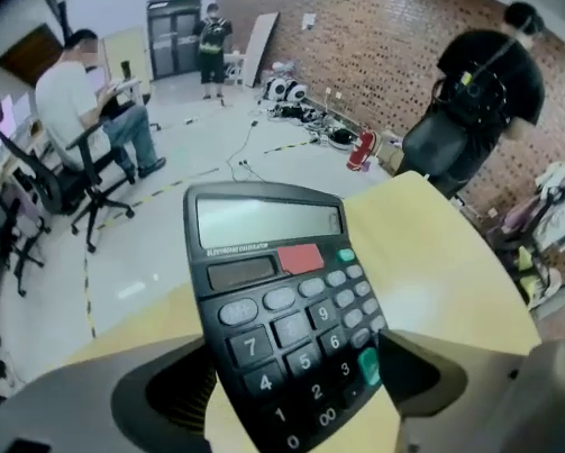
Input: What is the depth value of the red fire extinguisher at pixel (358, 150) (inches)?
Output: 57.5 in
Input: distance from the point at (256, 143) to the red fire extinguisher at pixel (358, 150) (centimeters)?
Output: 101.2 cm
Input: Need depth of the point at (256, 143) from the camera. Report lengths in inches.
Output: 67.3 in
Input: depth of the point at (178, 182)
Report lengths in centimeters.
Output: 125.9 cm
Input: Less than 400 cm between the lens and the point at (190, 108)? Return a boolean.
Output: true
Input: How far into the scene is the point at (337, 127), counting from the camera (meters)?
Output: 2.134 m
